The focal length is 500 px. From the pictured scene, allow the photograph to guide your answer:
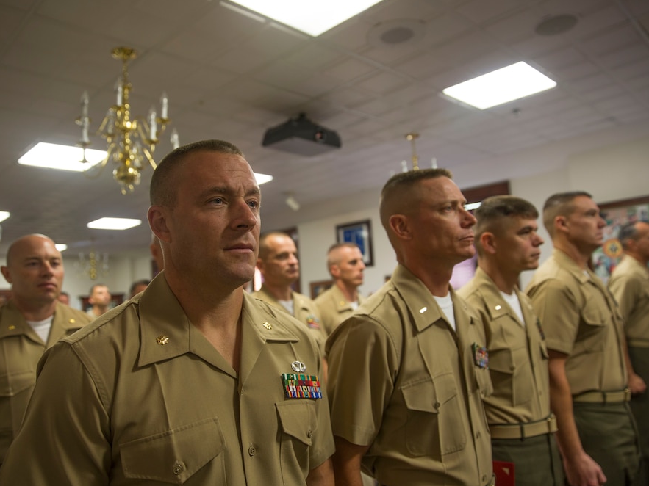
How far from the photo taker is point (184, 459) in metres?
1.06

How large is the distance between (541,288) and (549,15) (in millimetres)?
2191

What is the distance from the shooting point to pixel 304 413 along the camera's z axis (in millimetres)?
1301

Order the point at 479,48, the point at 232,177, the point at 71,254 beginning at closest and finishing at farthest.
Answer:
the point at 232,177 < the point at 479,48 < the point at 71,254

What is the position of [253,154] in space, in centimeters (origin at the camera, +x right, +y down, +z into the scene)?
(-93, -115, 655)

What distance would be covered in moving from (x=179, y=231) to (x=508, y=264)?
176 centimetres

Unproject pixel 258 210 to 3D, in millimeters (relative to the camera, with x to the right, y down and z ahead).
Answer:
(-191, -94, 1448)

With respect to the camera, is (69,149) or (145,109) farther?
(69,149)

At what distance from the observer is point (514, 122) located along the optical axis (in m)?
6.12

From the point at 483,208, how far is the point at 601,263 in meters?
4.70

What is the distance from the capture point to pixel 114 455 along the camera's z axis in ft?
3.45

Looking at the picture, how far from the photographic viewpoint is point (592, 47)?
432cm

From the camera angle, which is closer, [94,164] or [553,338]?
[553,338]

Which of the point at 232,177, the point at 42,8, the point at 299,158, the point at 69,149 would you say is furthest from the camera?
the point at 299,158

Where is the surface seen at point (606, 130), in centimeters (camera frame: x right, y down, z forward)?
(364, -146, 661)

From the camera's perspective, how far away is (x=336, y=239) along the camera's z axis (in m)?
9.84

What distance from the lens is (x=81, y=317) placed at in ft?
8.45

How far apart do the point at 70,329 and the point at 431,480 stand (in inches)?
72.8

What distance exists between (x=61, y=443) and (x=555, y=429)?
77.5 inches

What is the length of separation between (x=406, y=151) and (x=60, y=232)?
319 inches

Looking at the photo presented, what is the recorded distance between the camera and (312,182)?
27.6 feet

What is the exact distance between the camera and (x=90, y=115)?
4920mm
